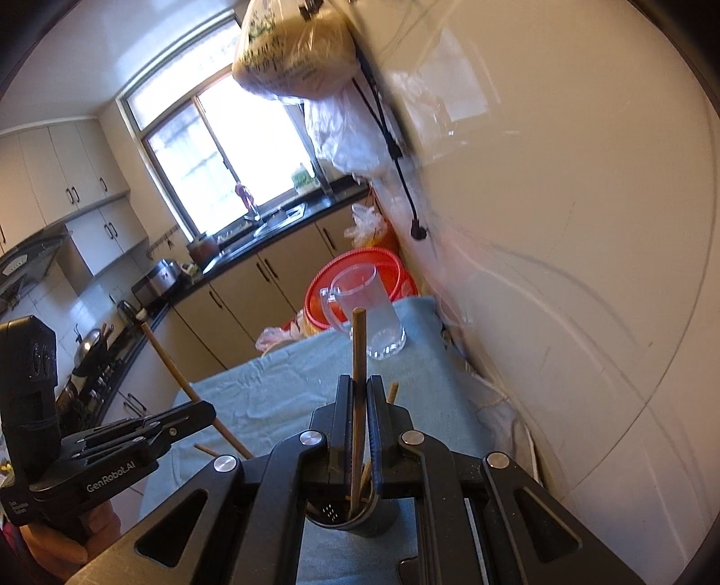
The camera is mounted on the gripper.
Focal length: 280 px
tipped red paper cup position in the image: Tipped red paper cup not visible
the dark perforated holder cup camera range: 20.0cm
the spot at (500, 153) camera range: 19.4cm
